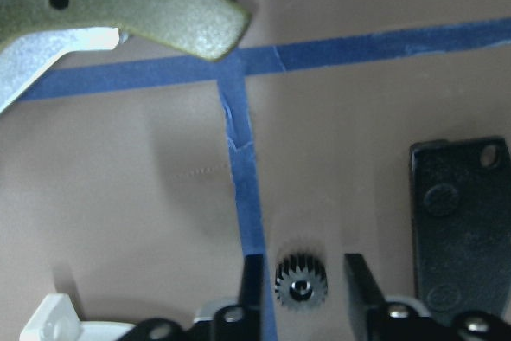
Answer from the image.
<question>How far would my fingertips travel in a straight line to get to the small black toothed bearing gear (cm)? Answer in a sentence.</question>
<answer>It measures 0.1 centimeters.</answer>
